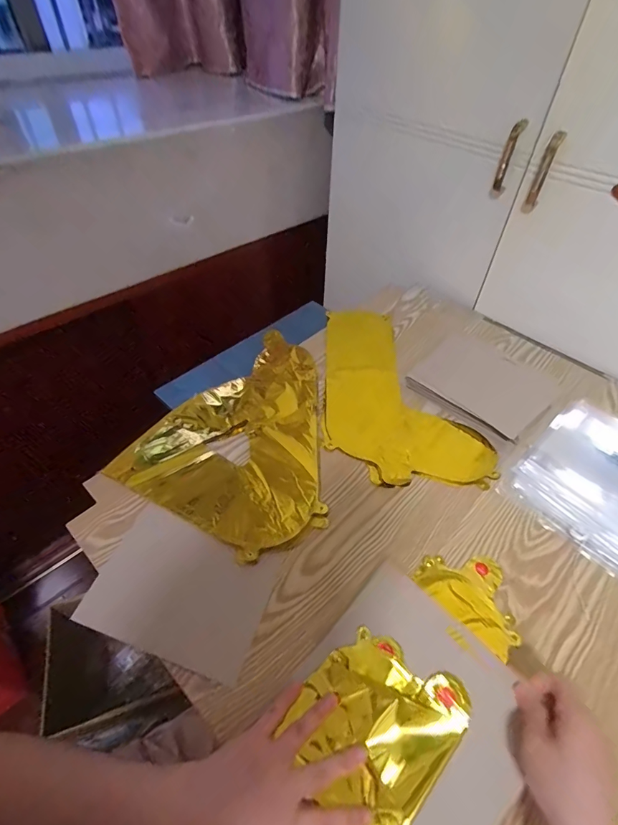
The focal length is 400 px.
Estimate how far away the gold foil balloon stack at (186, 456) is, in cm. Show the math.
Opposite edges: (134, 493), (307, 352)
Real size ≈ 33.1 cm
Size in pixels = √((307 - 134)² + (493 - 352)²) = 223 px
Depth = focal length · real size / size in pixels = 400 · 33.1 / 223 = 59.4 cm
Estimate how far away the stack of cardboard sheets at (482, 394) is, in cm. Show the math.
Opposite edges: (427, 355), (542, 417)
Real size ≈ 21.9 cm
Size in pixels = √((542 - 427)² + (417 - 355)²) = 131 px
Depth = focal length · real size / size in pixels = 400 · 21.9 / 131 = 66.9 cm
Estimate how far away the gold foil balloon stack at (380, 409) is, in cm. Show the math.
Opposite edges: (340, 311), (484, 488)
Real size ≈ 37.8 cm
Size in pixels = √((484 - 340)² + (488 - 311)²) = 228 px
Depth = focal length · real size / size in pixels = 400 · 37.8 / 228 = 66.3 cm
